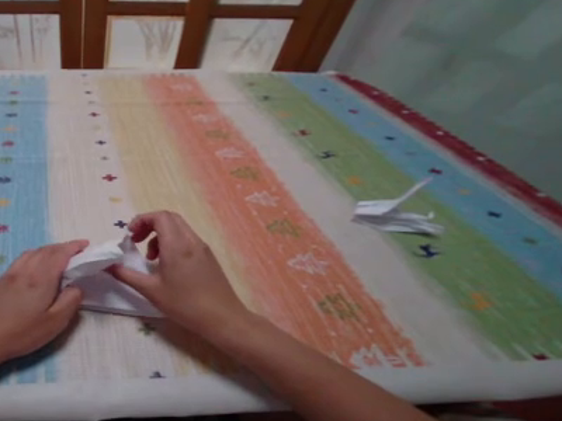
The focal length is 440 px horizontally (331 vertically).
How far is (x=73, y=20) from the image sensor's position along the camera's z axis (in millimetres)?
1950

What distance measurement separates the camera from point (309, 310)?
49.1cm

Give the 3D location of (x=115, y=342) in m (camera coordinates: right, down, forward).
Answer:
(-0.137, 0.160, 0.373)

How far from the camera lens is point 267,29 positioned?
2.39 meters

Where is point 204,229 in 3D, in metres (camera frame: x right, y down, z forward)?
(-0.085, 0.030, 0.547)

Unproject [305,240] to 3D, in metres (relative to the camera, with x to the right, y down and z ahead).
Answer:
(0.025, 0.048, 0.588)

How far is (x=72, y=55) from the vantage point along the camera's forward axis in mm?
2113

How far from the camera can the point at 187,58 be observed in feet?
7.68

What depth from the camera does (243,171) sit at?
68.4cm

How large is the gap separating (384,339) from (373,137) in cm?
50.4

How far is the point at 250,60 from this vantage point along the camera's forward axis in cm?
242.9

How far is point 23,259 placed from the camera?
35.3cm

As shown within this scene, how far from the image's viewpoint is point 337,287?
1.746 feet

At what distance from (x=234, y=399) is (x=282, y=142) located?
538mm
